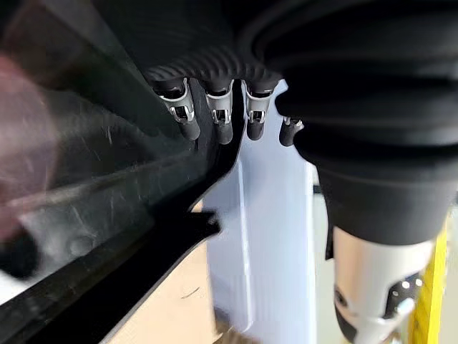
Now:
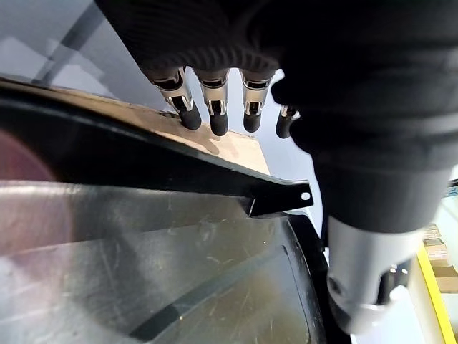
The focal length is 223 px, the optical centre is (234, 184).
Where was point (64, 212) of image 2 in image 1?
out of view
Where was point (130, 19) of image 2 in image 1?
on the gripper
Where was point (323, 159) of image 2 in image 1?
on the gripper
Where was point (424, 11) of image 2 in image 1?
on the gripper
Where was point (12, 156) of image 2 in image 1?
out of view
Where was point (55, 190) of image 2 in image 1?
out of view
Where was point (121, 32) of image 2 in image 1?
on the gripper
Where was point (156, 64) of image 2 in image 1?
on the gripper
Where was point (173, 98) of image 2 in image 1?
on the gripper
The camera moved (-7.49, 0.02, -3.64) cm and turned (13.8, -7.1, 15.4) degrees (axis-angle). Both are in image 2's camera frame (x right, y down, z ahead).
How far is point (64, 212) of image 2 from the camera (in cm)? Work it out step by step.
In image 1: out of view, so can't triangulate
Estimated depth ≈ 6.9 cm
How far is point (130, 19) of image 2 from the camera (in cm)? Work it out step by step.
In image 1: it moves with the camera, so can't triangulate
Estimated depth ≈ 6.6 cm
